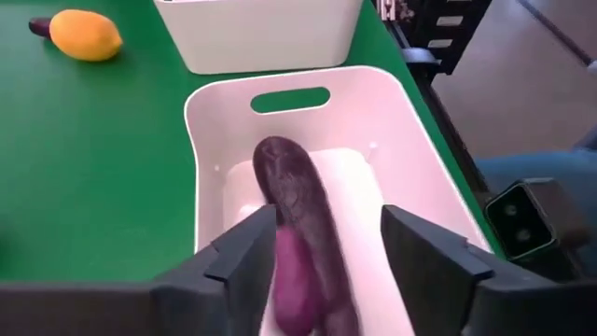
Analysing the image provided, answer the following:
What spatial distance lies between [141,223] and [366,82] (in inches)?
7.67

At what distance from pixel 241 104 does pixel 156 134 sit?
0.12 metres

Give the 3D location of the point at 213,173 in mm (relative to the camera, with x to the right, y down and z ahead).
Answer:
(-62, 1, 214)

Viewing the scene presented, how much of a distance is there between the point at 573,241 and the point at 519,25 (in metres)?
2.40

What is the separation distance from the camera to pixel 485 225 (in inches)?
9.00

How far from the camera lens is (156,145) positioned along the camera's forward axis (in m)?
0.27

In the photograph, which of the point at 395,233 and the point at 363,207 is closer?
the point at 395,233

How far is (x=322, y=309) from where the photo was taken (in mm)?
167

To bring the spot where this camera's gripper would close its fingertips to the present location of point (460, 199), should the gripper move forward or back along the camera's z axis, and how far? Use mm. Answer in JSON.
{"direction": "forward", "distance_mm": 41}

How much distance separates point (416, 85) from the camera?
32.2 centimetres

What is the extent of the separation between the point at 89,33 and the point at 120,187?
0.567 ft

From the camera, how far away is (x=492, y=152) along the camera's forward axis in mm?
1335

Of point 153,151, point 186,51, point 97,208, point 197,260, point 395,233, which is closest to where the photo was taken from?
point 197,260

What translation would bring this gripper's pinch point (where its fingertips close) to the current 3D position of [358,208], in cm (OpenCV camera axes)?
(3.4, 1.0, 12.4)

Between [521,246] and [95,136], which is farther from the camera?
[95,136]

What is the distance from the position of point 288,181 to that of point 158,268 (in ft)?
0.36

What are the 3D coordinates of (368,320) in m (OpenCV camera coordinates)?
(0.042, 0.093, 0.188)

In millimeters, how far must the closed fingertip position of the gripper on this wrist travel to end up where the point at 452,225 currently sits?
85

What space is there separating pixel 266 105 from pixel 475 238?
0.22m

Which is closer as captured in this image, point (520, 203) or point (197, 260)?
point (197, 260)

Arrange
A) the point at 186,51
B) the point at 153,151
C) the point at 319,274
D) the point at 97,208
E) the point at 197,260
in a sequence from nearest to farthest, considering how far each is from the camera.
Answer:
1. the point at 197,260
2. the point at 319,274
3. the point at 97,208
4. the point at 153,151
5. the point at 186,51

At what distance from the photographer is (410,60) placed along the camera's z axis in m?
0.35

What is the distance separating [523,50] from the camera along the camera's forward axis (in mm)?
1802

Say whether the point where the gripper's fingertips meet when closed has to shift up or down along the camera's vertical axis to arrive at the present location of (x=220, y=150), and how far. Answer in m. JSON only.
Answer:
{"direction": "up", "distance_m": 0.034}

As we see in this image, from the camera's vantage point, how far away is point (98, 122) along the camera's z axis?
281 mm

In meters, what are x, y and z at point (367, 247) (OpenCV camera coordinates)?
(0.047, 0.055, 0.216)

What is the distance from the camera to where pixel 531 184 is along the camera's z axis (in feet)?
0.67
